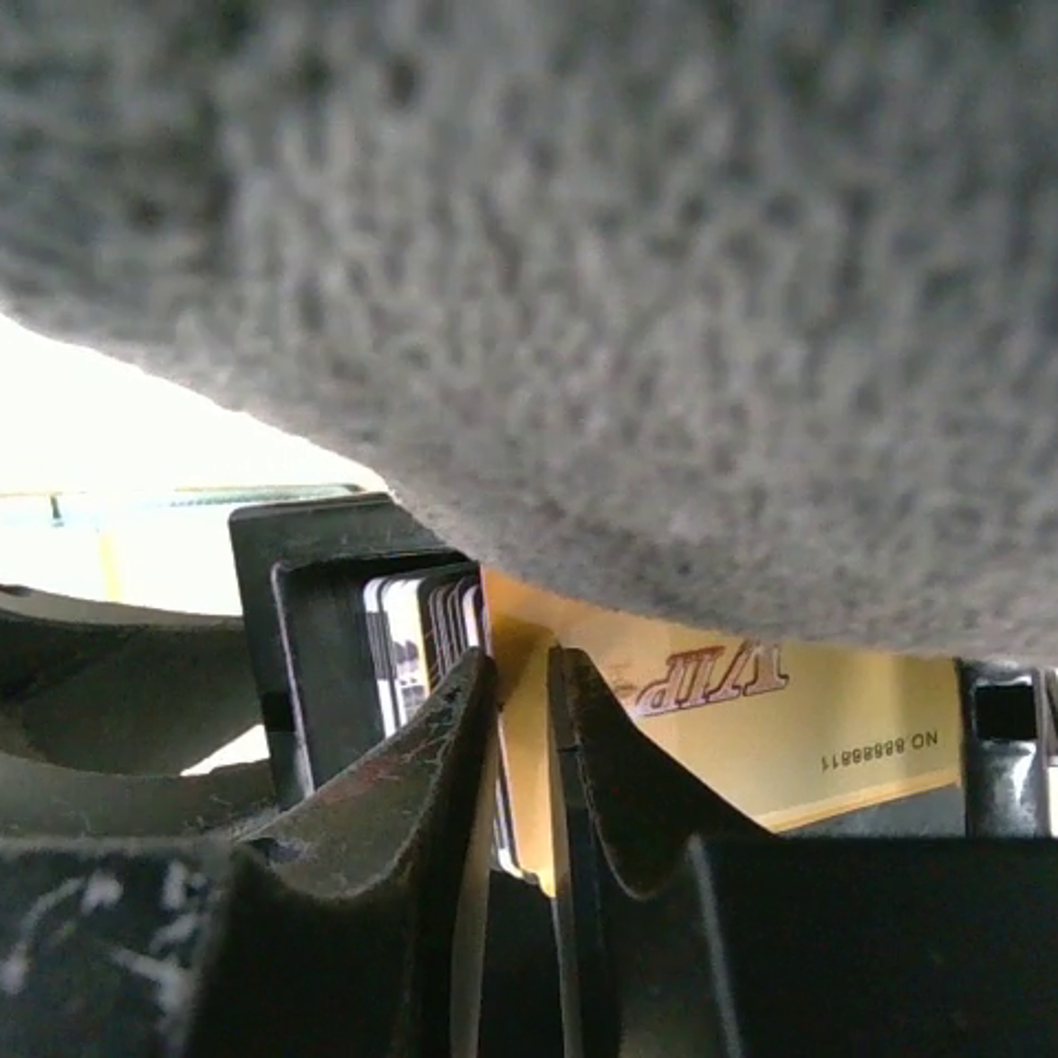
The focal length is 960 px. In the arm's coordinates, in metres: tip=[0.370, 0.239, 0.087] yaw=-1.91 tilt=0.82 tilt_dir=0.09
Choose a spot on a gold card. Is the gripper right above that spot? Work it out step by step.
Gold card: at (812, 728)
Spot straight below the gripper: (524, 666)
Error right in the picture ≈ 0.041 m
Error up in the picture ≈ -0.012 m
Picture right, in the arm's axes = (cos(yaw), sin(yaw)) = (cos(-1.91), sin(-1.91)) = (-0.333, -0.943)
Picture up, in the arm's axes = (-sin(yaw), cos(yaw)) = (0.943, -0.333)
Move = error right × picture right + error up × picture up = 0.041 × (-0.333, -0.943) + (-0.012) × (0.943, -0.333) = (-0.025, -0.035) m
New position = tip + move = (0.370, 0.239) + (-0.025, -0.035) = (0.345, 0.204) m
Distance to move = √((-0.025)² + (-0.035)²) = 0.043 m
Lined up (within 0.02 m)? 0.043 ≥ 0.02, so no
